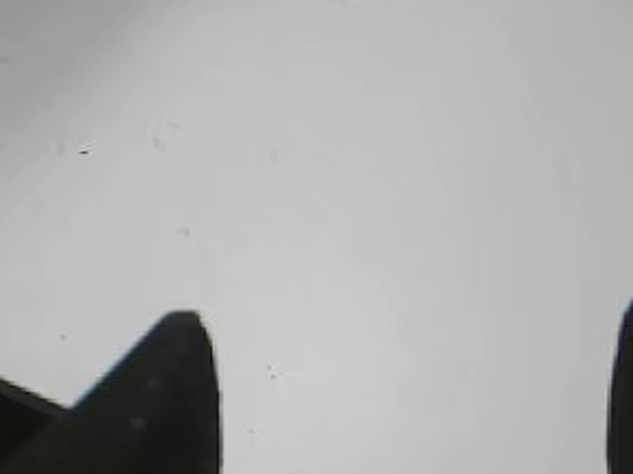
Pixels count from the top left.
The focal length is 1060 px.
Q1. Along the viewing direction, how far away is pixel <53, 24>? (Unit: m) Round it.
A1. 0.48

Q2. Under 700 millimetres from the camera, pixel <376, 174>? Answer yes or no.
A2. yes

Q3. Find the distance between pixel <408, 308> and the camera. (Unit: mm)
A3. 382

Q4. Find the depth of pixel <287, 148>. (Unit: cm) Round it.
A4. 43

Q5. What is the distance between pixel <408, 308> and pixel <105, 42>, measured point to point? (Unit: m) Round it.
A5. 0.19

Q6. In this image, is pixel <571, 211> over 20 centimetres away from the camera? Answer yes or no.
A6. yes

